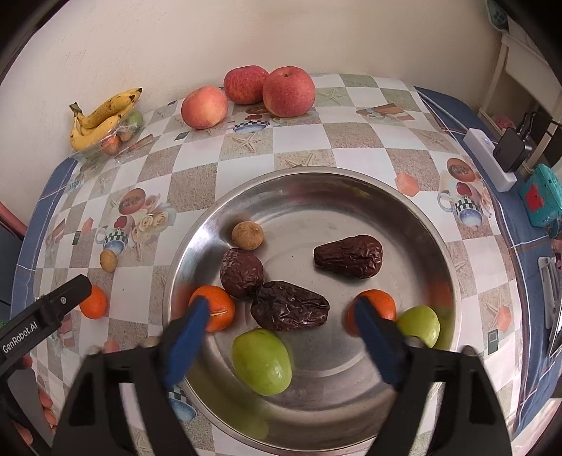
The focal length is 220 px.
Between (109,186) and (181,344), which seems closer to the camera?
(181,344)

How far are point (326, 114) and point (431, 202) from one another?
0.191 m

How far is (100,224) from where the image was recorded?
235 millimetres

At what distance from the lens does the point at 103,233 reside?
0.227 metres

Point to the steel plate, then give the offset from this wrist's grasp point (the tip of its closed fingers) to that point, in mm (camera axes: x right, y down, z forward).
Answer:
(404, 210), offset (106, -63, 33)

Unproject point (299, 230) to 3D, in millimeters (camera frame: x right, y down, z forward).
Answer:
(18, -10, 196)

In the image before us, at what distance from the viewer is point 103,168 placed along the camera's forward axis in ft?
0.975

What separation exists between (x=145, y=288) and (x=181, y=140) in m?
0.224

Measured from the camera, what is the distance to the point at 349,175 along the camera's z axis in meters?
0.178

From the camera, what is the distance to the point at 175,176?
24.3 cm

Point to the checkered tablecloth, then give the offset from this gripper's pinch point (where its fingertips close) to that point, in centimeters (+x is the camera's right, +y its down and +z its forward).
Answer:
(351, 136), offset (8.8, -16.7, 10.5)

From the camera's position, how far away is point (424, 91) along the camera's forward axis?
0.308 metres

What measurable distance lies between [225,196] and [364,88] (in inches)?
12.90

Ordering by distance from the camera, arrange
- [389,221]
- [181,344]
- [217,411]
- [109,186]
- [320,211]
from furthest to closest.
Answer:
[109,186], [320,211], [389,221], [217,411], [181,344]

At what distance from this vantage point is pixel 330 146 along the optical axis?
228 mm

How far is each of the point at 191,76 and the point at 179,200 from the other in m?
0.314

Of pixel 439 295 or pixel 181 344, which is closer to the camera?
pixel 181 344

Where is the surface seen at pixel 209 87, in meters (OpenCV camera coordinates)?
(-0.103, -0.225, 0.244)

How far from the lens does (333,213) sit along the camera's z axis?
0.196 meters
